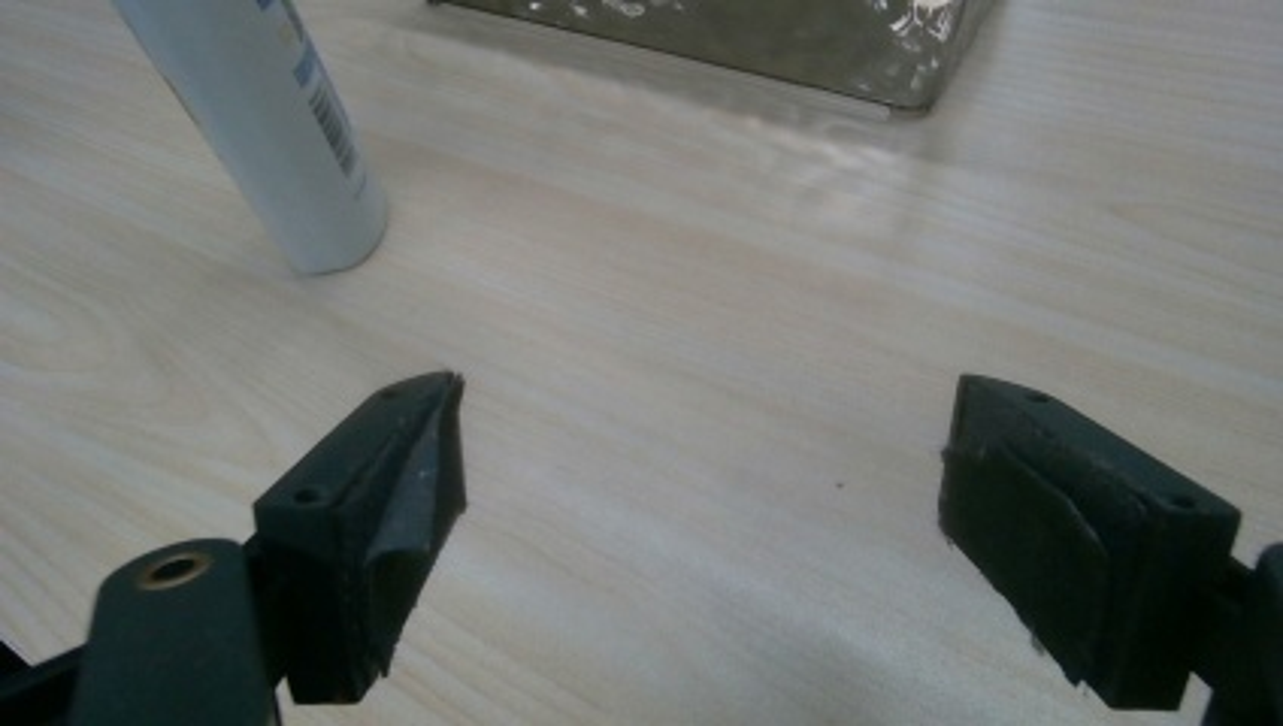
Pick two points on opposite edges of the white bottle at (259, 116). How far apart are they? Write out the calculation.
True size ≈ 3.7 cm
Edge pixels: (213, 147), (324, 74)
Apparent size = √((324 − 213)² + (147 − 74)²) = 133 px
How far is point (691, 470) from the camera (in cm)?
16.5
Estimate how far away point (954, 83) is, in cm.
26.0
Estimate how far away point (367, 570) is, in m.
0.068
